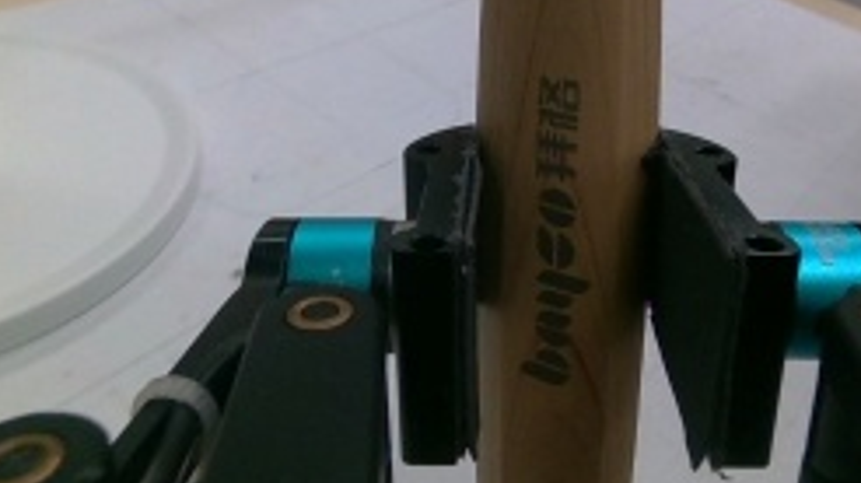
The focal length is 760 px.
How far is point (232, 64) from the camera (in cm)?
40.3
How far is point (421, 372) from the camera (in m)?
0.076
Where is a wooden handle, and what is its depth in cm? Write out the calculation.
Position in the image: (568, 19)
Opposite edges: (486, 153), (640, 160)
Apparent size = sqrt((640 - 486)**2 + (160 - 153)**2) = 154 px
True size ~ 1.7 cm
Depth = focal length * true size / apparent size = 760 * 1.7 / 154 = 8.4 cm
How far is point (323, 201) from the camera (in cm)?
32.7
